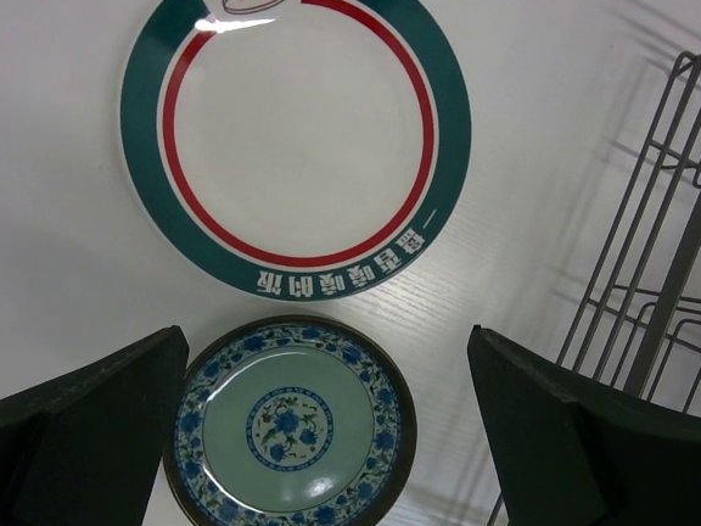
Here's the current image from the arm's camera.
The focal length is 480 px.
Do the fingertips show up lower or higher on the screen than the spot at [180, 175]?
The fingertips are lower in the 2D image.
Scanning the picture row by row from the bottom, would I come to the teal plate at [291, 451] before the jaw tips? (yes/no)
Yes.
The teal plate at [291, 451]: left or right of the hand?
With respect to the fingers, the teal plate at [291, 451] is located on the left.
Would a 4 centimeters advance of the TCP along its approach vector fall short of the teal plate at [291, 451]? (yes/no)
No.
